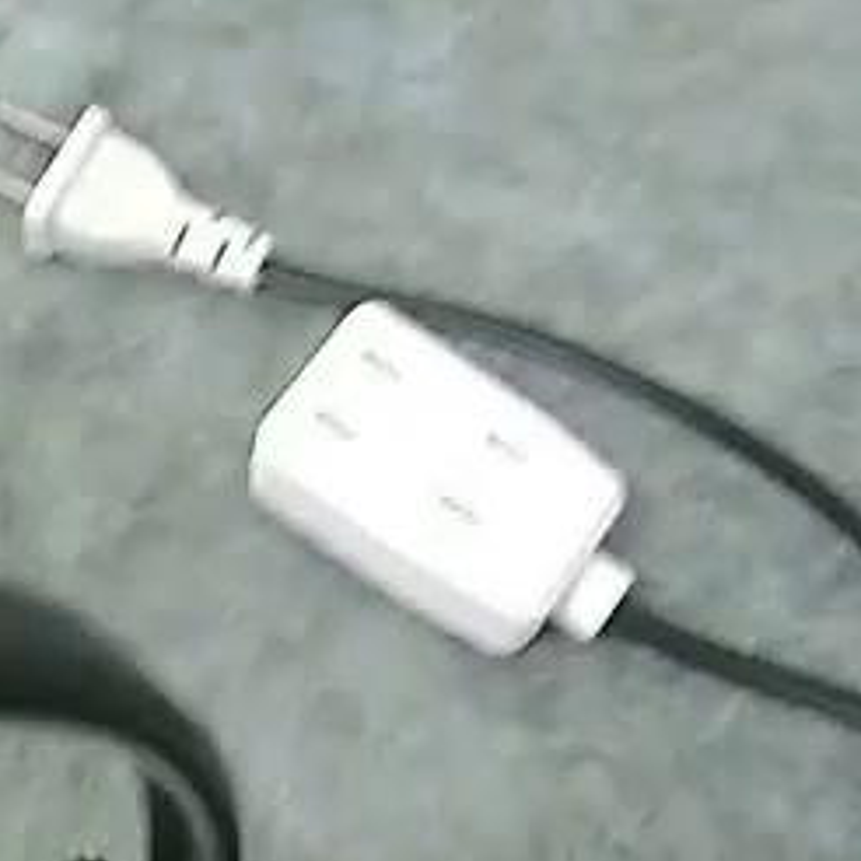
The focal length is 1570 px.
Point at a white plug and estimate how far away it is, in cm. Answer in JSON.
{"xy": [400, 453], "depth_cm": 22.4}
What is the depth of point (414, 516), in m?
0.222
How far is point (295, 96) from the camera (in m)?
0.274
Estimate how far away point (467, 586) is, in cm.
22.1
